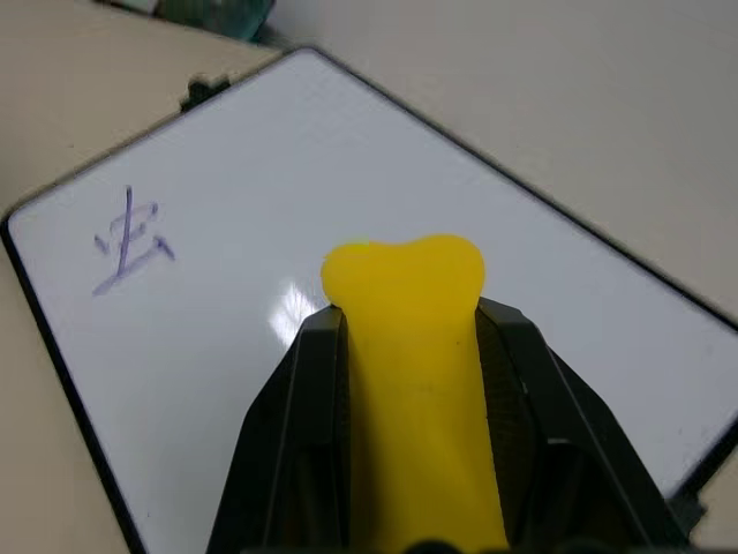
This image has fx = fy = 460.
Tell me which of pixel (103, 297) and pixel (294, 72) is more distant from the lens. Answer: pixel (294, 72)
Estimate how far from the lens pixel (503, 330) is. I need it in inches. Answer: about 3.2 in
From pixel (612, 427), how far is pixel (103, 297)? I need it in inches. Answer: about 8.1 in
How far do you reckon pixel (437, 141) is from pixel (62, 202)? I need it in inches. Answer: about 7.8 in
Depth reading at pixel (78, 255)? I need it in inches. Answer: about 8.5 in
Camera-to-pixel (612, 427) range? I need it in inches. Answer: about 2.5 in
